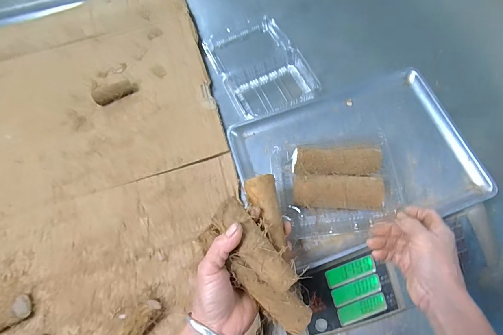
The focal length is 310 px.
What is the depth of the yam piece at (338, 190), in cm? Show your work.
Edge pixels: (292, 190), (385, 194)
Real size ≈ 12.9 cm
Apparent size = √((385 - 292)² + (194 - 190)²) = 93 px
Depth = focal length × real size / apparent size = 310 × 12.9 / 93 = 43.0 cm
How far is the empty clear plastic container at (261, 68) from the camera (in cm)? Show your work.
Edge pixels: (228, 29), (274, 113)
Real size ≈ 21.0 cm
Apparent size = √((274 - 228)² + (113 - 29)²) = 96 px
Depth = focal length × real size / apparent size = 310 × 21.0 / 96 = 67.8 cm
